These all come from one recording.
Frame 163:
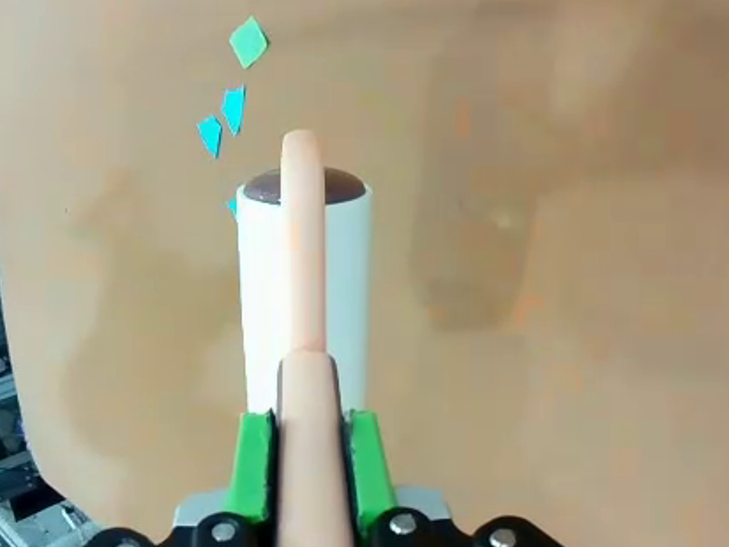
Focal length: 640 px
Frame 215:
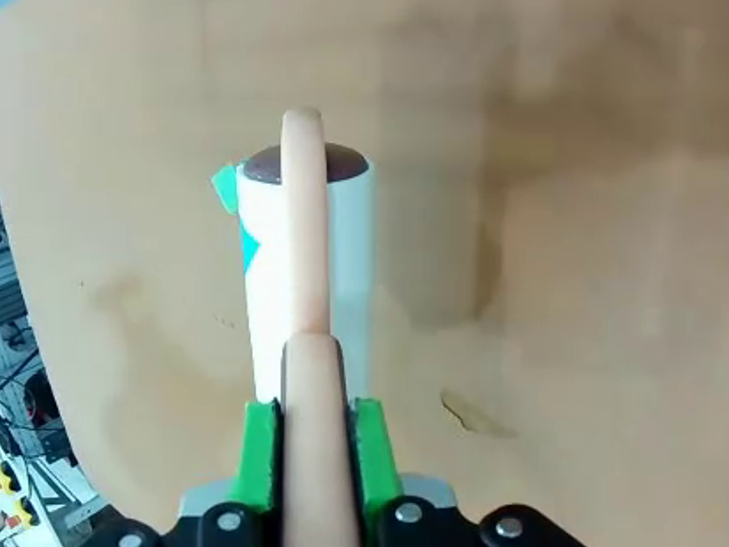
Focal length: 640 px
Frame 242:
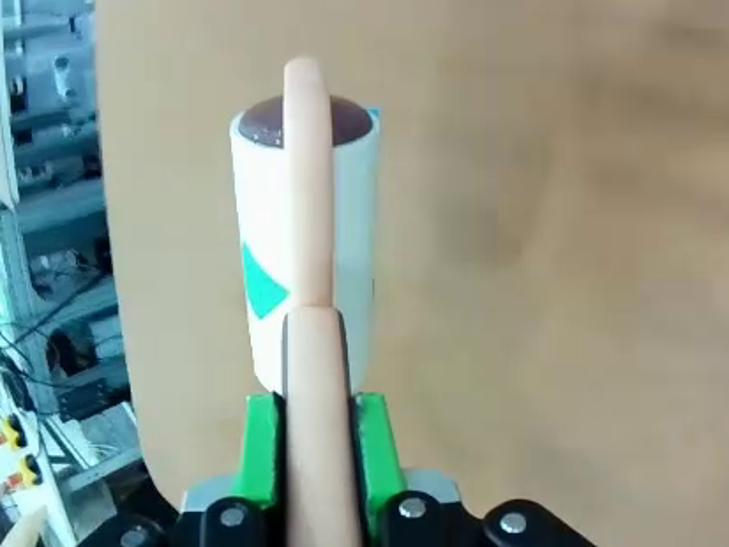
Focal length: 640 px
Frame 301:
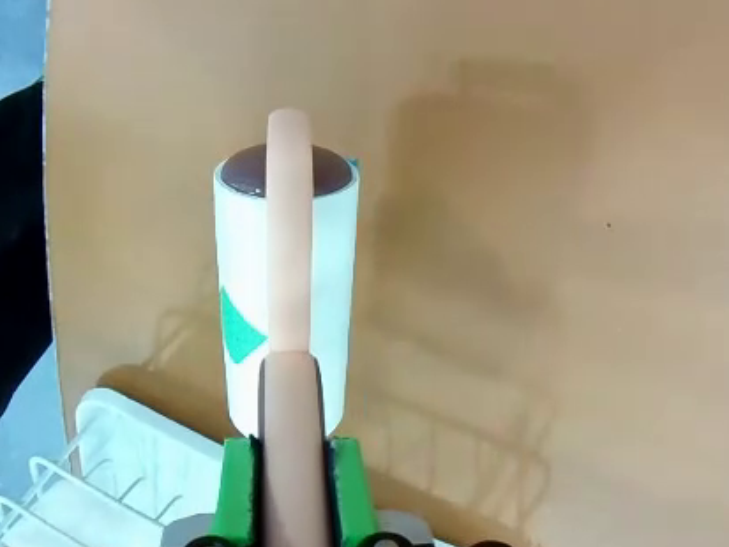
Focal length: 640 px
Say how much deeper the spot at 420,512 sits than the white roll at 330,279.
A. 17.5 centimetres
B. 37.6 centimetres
A
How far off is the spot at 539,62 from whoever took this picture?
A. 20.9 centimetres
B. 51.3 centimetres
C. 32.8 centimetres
A
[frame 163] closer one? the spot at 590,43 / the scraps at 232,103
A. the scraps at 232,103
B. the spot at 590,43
B
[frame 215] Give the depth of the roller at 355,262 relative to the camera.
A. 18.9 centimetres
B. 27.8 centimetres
A
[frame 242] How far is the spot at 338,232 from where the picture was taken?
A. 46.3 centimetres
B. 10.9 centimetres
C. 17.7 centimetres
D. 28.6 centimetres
C
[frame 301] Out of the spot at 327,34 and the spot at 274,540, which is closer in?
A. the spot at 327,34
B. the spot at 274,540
B
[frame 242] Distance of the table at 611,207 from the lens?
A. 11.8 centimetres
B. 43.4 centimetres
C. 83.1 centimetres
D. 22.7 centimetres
D
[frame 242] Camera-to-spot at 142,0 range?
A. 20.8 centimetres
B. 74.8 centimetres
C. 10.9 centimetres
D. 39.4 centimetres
D
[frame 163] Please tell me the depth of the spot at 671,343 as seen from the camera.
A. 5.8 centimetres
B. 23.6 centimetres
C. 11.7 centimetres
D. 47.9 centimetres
B
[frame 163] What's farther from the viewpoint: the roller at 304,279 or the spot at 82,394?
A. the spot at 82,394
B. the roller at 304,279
A
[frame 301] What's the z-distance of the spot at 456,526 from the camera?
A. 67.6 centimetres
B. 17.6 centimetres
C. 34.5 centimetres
C
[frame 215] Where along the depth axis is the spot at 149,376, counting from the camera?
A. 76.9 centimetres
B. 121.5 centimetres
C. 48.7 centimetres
C
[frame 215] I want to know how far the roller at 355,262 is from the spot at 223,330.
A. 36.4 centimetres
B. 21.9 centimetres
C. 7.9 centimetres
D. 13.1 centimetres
B
